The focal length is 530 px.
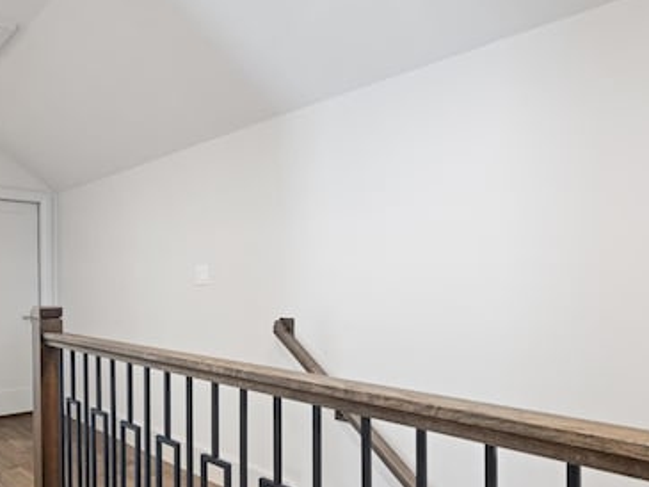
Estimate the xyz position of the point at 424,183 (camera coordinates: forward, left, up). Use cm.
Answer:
(213, -36, 22)

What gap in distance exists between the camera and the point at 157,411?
3.61m

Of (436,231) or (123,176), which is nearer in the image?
(436,231)

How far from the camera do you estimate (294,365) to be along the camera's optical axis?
8.21 ft

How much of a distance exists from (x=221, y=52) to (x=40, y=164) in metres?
2.57

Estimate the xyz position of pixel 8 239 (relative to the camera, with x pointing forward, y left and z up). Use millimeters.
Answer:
(4262, 2723, 45)

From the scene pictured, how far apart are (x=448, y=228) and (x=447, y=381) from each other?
561 mm

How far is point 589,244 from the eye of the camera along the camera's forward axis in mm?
1748

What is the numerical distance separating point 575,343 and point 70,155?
138 inches

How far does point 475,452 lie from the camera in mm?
1975

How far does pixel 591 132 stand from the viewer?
1.76 m

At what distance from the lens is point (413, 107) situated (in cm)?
218

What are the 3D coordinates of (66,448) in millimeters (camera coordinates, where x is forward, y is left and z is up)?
(1634, 862, -687)

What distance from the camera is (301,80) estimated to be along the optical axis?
2391mm

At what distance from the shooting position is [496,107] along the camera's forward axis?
6.46ft

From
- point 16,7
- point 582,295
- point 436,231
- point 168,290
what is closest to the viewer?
point 582,295

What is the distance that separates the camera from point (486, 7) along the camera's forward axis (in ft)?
6.13

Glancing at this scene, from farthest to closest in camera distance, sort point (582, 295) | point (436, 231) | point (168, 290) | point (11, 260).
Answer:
1. point (11, 260)
2. point (168, 290)
3. point (436, 231)
4. point (582, 295)

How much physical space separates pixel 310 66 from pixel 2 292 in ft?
11.3

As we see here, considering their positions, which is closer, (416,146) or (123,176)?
(416,146)

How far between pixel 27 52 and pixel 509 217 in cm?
271

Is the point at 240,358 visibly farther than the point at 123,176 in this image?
No

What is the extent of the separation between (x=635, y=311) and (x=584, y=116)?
0.60m
